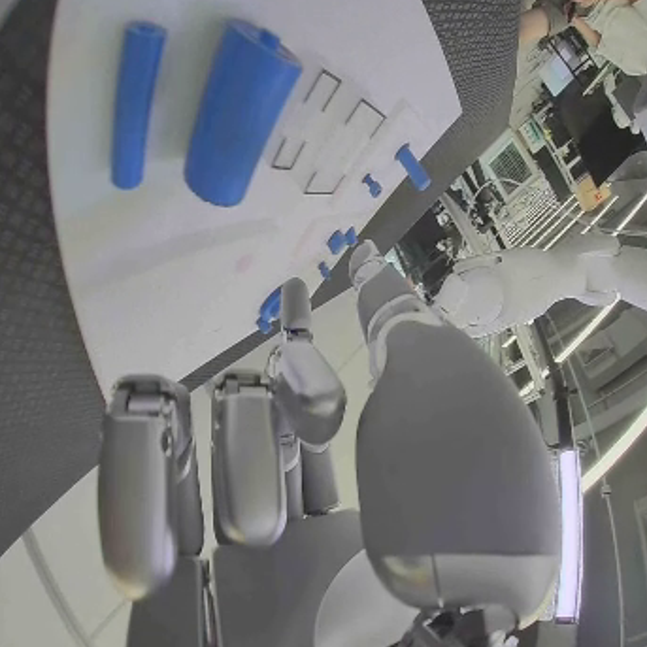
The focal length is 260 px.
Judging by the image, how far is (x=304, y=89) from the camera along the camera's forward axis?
116 mm

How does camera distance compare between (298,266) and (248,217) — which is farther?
(298,266)

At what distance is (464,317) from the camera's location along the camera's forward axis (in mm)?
383

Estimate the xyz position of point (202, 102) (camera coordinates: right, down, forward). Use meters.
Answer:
(-0.055, -0.081, 0.094)

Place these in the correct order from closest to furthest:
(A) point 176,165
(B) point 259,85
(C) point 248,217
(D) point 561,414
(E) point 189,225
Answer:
(B) point 259,85, (A) point 176,165, (E) point 189,225, (C) point 248,217, (D) point 561,414

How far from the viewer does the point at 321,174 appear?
17.9 cm

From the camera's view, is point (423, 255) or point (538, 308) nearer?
point (538, 308)

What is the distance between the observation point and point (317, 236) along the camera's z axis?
31.0cm

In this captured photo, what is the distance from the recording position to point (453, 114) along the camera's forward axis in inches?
10.44

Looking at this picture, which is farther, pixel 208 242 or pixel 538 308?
pixel 538 308

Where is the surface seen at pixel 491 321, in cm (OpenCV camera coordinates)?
(28.5, -0.9, 37.5)

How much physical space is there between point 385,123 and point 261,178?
121 mm

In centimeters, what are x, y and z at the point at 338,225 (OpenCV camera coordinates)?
(1.9, -10.2, 32.1)

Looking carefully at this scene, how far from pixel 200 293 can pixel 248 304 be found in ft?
0.366

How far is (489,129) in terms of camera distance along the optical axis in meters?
0.402

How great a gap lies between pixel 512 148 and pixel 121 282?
8.455 feet

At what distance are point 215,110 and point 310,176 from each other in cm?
9.3

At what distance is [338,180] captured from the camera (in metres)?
0.199

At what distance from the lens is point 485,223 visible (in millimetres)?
698

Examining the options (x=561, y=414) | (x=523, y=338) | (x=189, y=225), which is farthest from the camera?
(x=523, y=338)

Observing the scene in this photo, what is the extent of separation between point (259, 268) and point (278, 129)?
0.150 m

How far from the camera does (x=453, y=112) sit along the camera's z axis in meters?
0.261

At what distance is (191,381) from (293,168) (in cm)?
33.1
